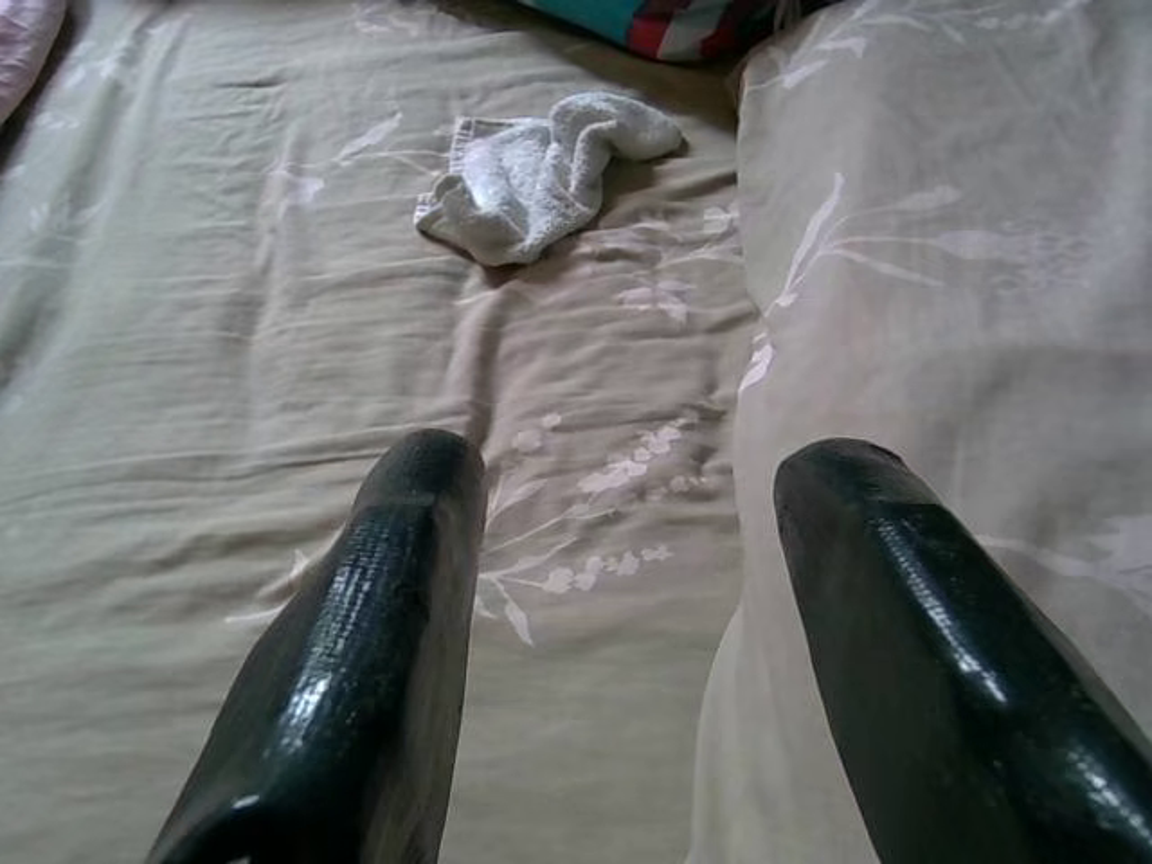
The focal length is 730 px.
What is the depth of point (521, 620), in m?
0.36
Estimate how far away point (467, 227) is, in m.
0.52
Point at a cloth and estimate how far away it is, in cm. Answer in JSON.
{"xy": [540, 171], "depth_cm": 54.1}
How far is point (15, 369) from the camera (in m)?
0.48
